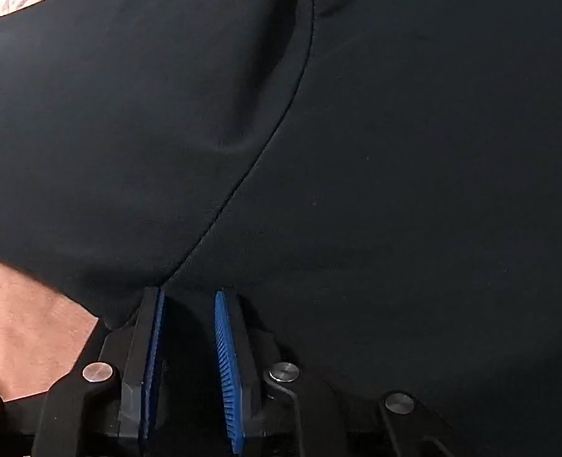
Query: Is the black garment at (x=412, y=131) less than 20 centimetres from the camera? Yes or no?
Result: yes
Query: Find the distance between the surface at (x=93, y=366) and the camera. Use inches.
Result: 3.0 inches from the camera.
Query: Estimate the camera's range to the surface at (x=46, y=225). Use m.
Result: Around 0.136 metres.
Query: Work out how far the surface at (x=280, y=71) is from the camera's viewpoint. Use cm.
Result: The depth is 14.9 centimetres.
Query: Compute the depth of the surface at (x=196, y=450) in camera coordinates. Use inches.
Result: Roughly 4.2 inches.
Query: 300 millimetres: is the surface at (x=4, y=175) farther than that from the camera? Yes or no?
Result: no
